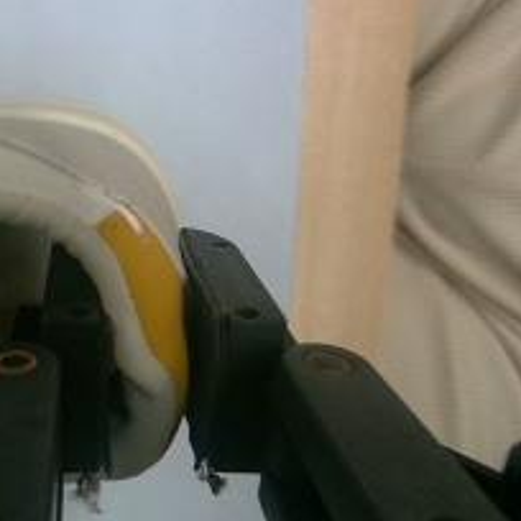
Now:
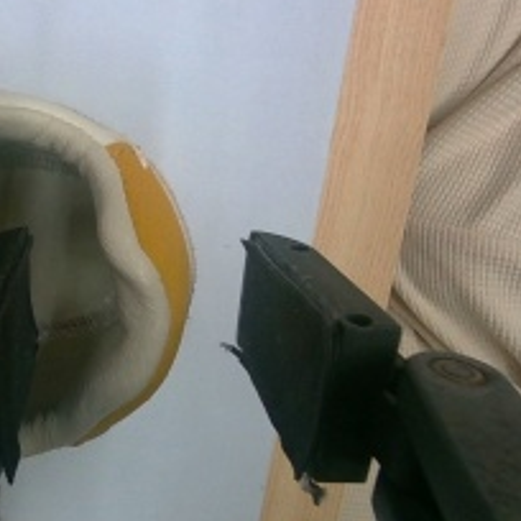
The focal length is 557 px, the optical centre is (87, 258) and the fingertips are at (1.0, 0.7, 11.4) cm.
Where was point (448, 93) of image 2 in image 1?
[446, 25]
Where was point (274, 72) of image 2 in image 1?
[237, 32]
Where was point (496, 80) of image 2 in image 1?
[496, 6]
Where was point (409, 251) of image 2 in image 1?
[421, 193]
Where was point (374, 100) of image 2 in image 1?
[350, 45]
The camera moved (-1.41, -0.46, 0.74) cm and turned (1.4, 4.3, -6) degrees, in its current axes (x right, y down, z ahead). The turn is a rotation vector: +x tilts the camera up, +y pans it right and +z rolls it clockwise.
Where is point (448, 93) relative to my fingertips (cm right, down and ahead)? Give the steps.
Same point in image 1: (446, 25)
Lens distortion: small
With the camera's turn undone = (446, 25) rotated by (-1.4, -4.3, 6) degrees = (407, 85)
Shift in x = 407 - 448 = -41 px
Pixels from centre = 407 - 87 = 320 px
Depth = (focal length × move right - pixels from centre × move ahead) / shift = (557 × (-1.41) - 320 × 0.74) / (-41) = (-785.37 - 236.8) / (-41) = -1022.17 / (-41) = 24.9 cm
Right of the camera ≈ 16.3 cm
Down from the camera ≈ -7.5 cm
Offset = (right, down, depth) - fingertips = (16.3, -7.5, 24.9) - (1.0, 0.7, 11.4) = (15.3, -8.2, 13.5) cm
Between the fingers? no
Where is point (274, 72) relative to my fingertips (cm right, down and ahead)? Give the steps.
Same point in image 1: (237, 32)
Lens distortion: small
With the camera's turn undone = (237, 32) rotated by (-1.4, -4.3, 6) degrees = (213, 66)
Shift in x = 213 - 274 = -61 px
Pixels from centre = 213 - 87 = 126 px
Depth = (focal length × move right - pixels from centre × move ahead) / shift = (557 × (-1.41) - 126 × 0.74) / (-61) = (-785.37 - 93.24) / (-61) = -878.61 / (-61) = 14.4 cm
Right of the camera = (x - centre x) × depth / focal length = (274 - 87) × 14.4 / 557 = 4.8 cm
Down from the camera = (y - centre y) × depth / focal length = (72 - 258) × 14.4 / 557 = -4.8 cm
Offset = (right, down, depth) - fingertips = (4.8, -4.8, 14.4) - (1.0, 0.7, 11.4) = (3.8, -5.5, 3.0) cm
Between the fingers? no
